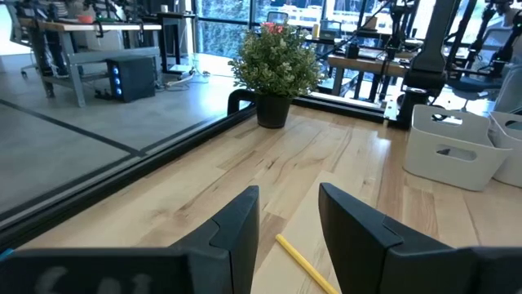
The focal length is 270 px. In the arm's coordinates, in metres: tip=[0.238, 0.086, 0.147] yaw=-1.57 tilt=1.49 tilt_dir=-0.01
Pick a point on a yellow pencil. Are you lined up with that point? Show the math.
Yellow pencil: at (308, 266)
Going straight down, the gripper lands: below the image
Error right in the image ≈ 0.052 m
Error up in the image ≈ 0.106 m
Image right, in the arm's axes = (cos(yaw), sin(yaw)) = (cos(-1.57), sin(-1.57)) = (0.001, -1.000)
Image up, in the arm's axes = (-sin(yaw), cos(yaw)) = (1.000, 0.001)
Move = error right × image right + error up × image up = 0.052 × (0.001, -1.000) + 0.106 × (1.000, 0.001) = (0.106, -0.052) m
Goal = tip + move = (0.238, 0.086) + (0.106, -0.052) = (0.344, 0.034) m
Distance to move = √(0.106² + (-0.052)²) = 0.118 m
Lined up (within 0.02 m)? 0.118 ≥ 0.02, so no
